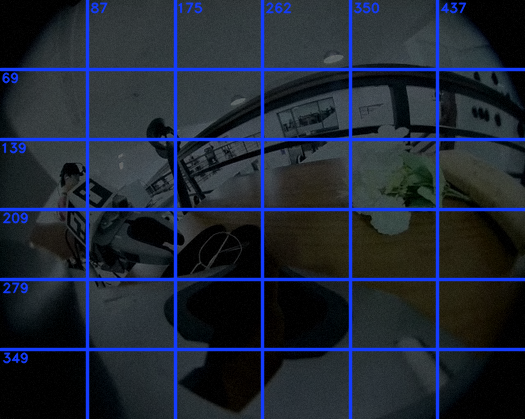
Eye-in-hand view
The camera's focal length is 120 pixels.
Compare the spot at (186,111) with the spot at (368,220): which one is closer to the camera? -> the spot at (368,220)
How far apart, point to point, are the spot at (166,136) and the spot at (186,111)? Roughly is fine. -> 13 feet
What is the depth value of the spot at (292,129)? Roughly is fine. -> 17 feet
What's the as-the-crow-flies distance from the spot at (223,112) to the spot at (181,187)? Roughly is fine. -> 17 feet
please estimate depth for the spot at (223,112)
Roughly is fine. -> 13 feet
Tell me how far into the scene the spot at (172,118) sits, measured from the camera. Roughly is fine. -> 9 feet
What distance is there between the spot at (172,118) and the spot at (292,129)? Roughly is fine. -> 16 feet
